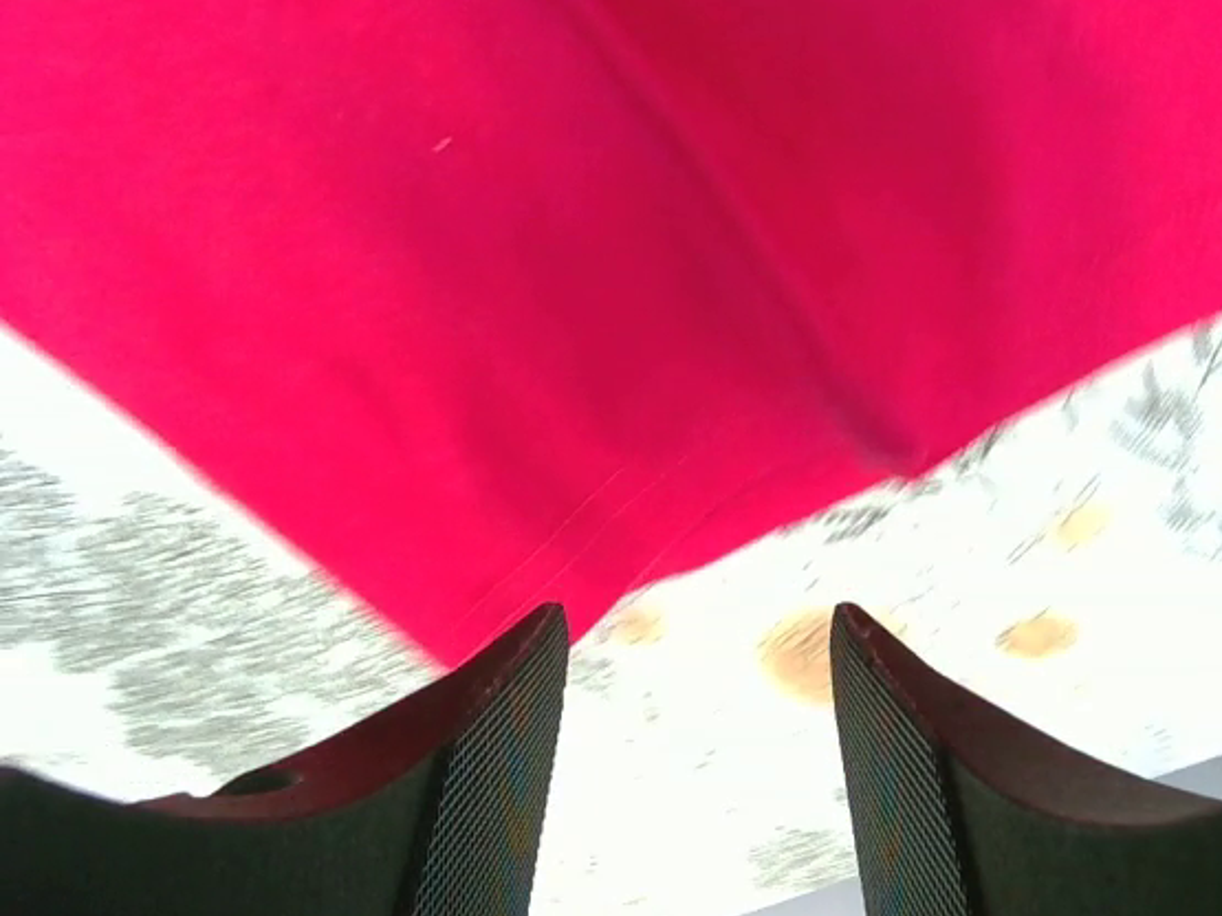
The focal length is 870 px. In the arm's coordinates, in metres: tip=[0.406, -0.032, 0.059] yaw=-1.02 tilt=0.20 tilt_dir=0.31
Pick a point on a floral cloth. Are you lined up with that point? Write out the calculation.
Floral cloth: pixel (1161, 560)
Going straight down, the gripper lands at: (689, 462)
Offset right in the image ≈ 0.116 m
Offset up in the image ≈ -0.033 m
Image right, in the arm's axes = (cos(yaw), sin(yaw)) = (cos(-1.02), sin(-1.02)) = (0.523, -0.852)
Image up, in the arm's axes = (-sin(yaw), cos(yaw)) = (0.852, 0.523)
Move = offset right * image right + offset up * image up = 0.116 * (0.523, -0.852) + (-0.033) * (0.852, 0.523) = (0.033, -0.116) m
New position = tip + move = (0.406, -0.032) + (0.033, -0.116) = (0.439, -0.148) m
Distance to move = sqrt(0.033^2 + (-0.116)^2) = 0.121 m
Lined up (within 0.02 m)? 0.121 >= 0.02, so no
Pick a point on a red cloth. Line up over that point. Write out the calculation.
Red cloth: pixel (536, 285)
Going straight down, the gripper lands at: (689, 462)
Offset right in the image ≈ -0.027 m
Offset up in the image ≈ 0.041 m
Image right, in the arm's axes = (cos(yaw), sin(yaw)) = (cos(-1.02), sin(-1.02)) = (0.523, -0.852)
Image up, in the arm's axes = (-sin(yaw), cos(yaw)) = (0.852, 0.523)
Move = offset right * image right + offset up * image up = -0.027 * (0.523, -0.852) + 0.041 * (0.852, 0.523) = (0.021, 0.044) m
New position = tip + move = (0.406, -0.032) + (0.021, 0.044) = (0.427, 0.012) m
Distance to move = sqrt(0.021^2 + 0.044^2) = 0.049 m
Lined up to begin with (within 0.02 m)? 0.049 >= 0.02, so no
